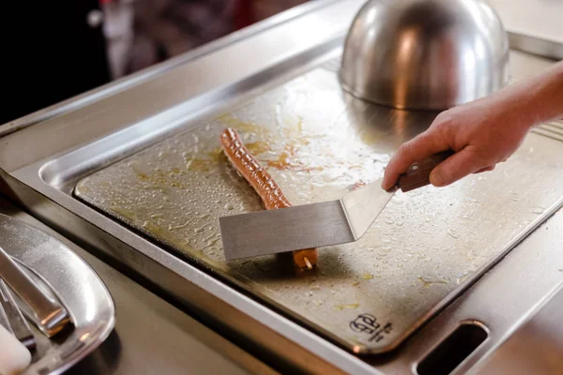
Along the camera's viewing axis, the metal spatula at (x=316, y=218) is 95.1 cm out.
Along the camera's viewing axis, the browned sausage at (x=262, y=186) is 103.5 cm out.
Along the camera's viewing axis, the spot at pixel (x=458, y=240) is 96.3 cm out.
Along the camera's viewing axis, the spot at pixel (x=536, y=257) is 93.3 cm out.
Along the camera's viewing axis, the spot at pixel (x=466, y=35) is 117.7 cm out.
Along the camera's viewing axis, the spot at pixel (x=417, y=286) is 90.6 cm out.
